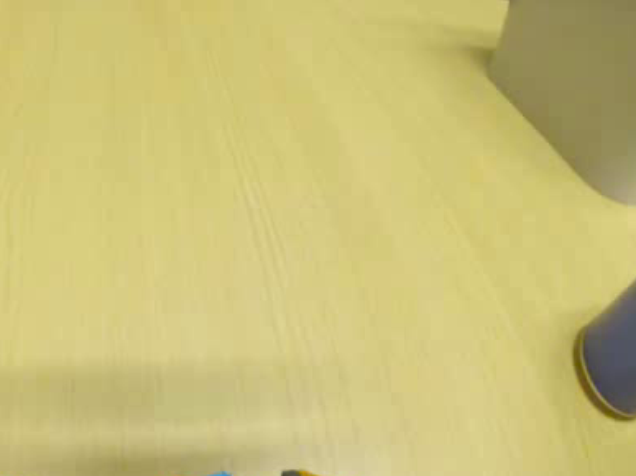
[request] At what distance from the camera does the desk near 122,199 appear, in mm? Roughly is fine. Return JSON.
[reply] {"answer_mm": 254}
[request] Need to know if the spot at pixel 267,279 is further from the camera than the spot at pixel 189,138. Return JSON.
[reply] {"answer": false}
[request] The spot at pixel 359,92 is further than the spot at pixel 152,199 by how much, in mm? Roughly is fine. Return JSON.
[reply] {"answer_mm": 118}
